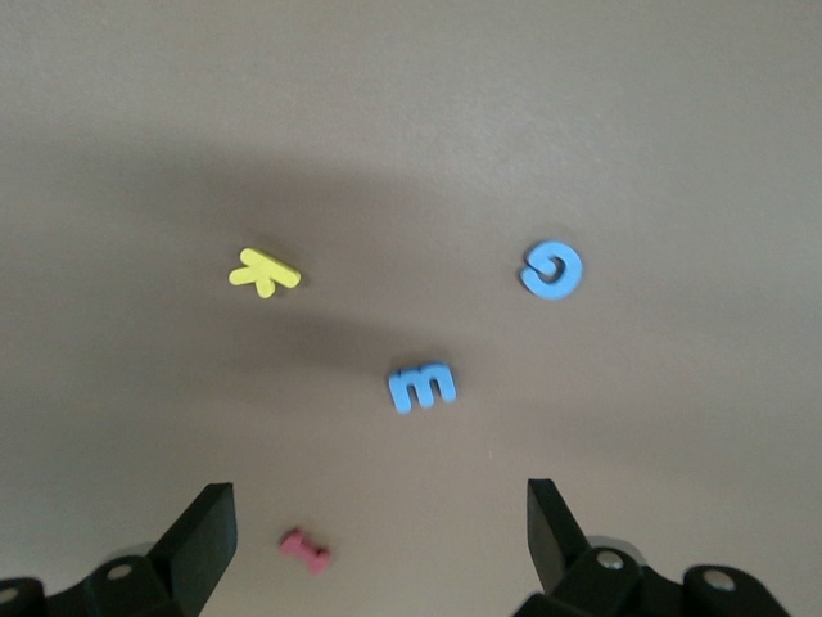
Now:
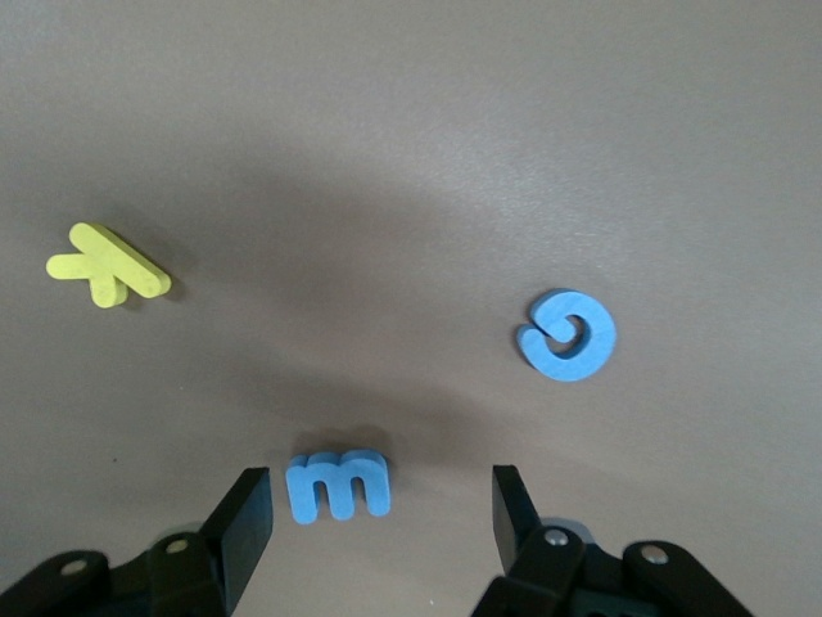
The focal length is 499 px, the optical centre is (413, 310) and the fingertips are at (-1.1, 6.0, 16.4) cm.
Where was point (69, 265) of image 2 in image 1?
[242, 275]
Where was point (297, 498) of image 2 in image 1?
[397, 396]
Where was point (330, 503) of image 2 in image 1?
[418, 397]
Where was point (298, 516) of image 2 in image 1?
[399, 408]
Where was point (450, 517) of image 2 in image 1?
[494, 397]
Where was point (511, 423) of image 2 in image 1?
[524, 332]
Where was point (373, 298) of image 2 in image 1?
[425, 266]
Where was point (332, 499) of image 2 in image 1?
[419, 395]
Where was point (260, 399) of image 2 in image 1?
[364, 339]
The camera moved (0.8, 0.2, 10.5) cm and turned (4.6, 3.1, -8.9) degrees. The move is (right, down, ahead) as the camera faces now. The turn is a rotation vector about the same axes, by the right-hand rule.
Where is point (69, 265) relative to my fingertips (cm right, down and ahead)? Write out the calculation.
In image 1: (242, 275)
Lens distortion: small
With the camera's turn undone = (242, 275) rotated by (-4.6, -3.1, 8.9) degrees = (217, 286)
Disparity in x = 217 - 69 = 148 px
Pixels from centre = 217 - 413 = -196 px
Depth = (focal length * move right - pixels from centre * move ahead) / disparity = (499 * 0.8 - (-196) * 10.5) / 148 = (399.2 - (-2058)) / 148 = 2457.2 / 148 = 16.6 cm
Right of the camera ~ -11.6 cm
Down from the camera ~ -1.5 cm
Offset = (right, down, depth) - fingertips = (-11.6, -1.5, 16.6) - (-1.1, 6.0, 16.4) = (-10.5, -7.5, 0.2) cm
Would closing now pinch that exact spot? no
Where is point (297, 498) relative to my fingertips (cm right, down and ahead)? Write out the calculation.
In image 1: (397, 396)
Lens distortion: small
With the camera's turn undone = (397, 396) rotated by (-4.6, -3.1, 8.9) degrees = (353, 432)
Disparity in y = 432 - 498 = -66 px
Pixels from centre = 432 - 310 = 122 px
Depth = (focal length * move down - pixels from centre * move ahead) / disparity = (499 * 0.2 - 122 * 10.5) / (-66) = (99.8 - 1281) / (-66) = -1181.2 / (-66) = 17.9 cm
Right of the camera = (x - centre x) * depth / focal length = (297 - 413) * 17.9 / 499 = -4.2 cm
Down from the camera = (y - centre y) * depth / focal length = (498 - 310) * 17.9 / 499 = 6.7 cm
Offset = (right, down, depth) - fingertips = (-4.2, 6.7, 17.9) - (-1.1, 6.0, 16.4) = (-3.1, 0.7, 1.5) cm
Would closing now pinch that exact spot? maybe
